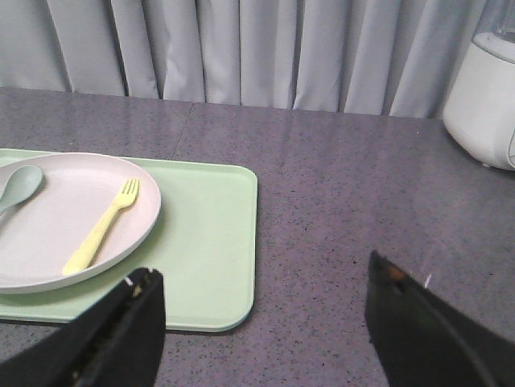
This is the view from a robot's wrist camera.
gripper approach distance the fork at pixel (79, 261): 23.8 cm
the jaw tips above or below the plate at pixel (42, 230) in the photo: below
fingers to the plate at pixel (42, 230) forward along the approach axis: 28.8 cm
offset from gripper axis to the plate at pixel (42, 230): left 23.5 cm; down 12.7 cm
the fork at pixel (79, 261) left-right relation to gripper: left
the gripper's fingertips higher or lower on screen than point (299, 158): lower
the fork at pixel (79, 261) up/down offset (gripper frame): down 13.6 cm
